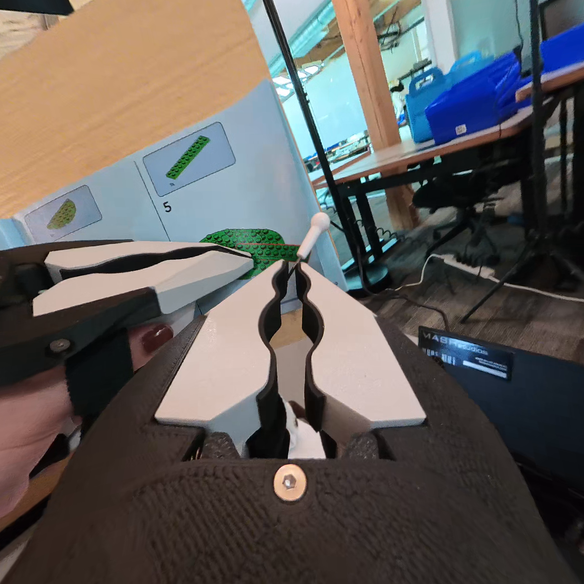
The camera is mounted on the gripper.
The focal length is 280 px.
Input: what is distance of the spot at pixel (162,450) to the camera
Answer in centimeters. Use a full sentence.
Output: The estimated depth of the spot at pixel (162,450) from the camera is 6 centimeters.
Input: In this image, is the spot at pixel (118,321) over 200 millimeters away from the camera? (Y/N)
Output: N.
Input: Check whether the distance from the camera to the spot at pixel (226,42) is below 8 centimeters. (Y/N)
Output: N.
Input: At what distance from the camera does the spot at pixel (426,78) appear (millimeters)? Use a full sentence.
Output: Seen from the camera, the spot at pixel (426,78) lies at a depth of 1408 millimeters.
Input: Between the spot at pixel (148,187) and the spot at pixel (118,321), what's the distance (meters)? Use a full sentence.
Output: The straight-line distance between the spot at pixel (148,187) and the spot at pixel (118,321) is 0.09 meters.
